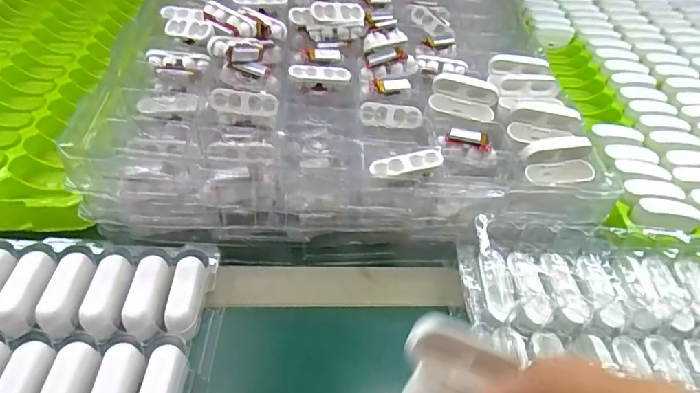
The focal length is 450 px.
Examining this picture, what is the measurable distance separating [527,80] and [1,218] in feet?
1.67

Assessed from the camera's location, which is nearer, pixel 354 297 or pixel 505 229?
pixel 505 229

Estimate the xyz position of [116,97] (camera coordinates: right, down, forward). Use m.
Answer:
(-0.206, -0.088, 0.396)

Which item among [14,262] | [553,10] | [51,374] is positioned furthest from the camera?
[553,10]

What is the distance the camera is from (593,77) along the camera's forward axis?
63.8cm

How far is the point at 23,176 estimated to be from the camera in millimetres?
431

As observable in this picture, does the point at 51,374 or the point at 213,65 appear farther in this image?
the point at 213,65

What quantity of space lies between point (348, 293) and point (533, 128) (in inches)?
9.38

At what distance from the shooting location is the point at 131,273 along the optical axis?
35.6 centimetres

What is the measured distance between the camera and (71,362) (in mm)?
308

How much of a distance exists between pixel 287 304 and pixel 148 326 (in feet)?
0.37

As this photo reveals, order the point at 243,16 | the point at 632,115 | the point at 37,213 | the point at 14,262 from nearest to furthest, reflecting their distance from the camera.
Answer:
the point at 14,262 < the point at 37,213 < the point at 243,16 < the point at 632,115

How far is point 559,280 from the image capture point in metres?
0.37

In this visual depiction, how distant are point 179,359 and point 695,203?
1.683ft

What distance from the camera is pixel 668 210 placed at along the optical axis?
0.45 meters

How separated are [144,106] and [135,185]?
0.10 m

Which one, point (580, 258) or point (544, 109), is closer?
point (580, 258)

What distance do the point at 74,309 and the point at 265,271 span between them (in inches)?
5.84

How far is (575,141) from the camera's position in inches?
15.48

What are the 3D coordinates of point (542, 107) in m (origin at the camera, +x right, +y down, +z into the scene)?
(0.185, -0.086, 0.430)

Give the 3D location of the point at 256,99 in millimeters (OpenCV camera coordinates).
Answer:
(-88, -91, 422)

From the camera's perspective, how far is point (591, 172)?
1.307 ft

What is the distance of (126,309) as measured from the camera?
33.6 centimetres
